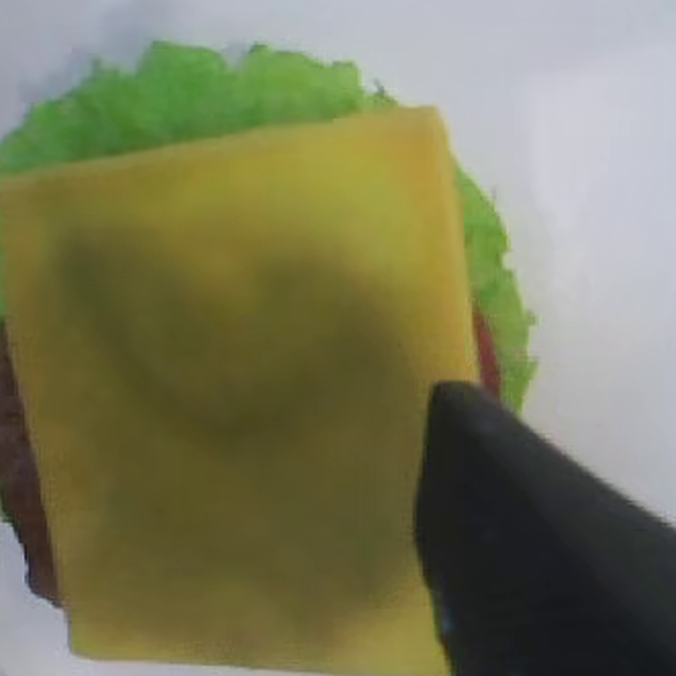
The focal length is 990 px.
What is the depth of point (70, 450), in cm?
18.0
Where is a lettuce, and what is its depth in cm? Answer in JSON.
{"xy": [221, 78], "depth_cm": 19.3}
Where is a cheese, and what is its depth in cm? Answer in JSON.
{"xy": [244, 384], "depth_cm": 16.9}
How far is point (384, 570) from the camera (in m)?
0.164
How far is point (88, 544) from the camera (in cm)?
18.1
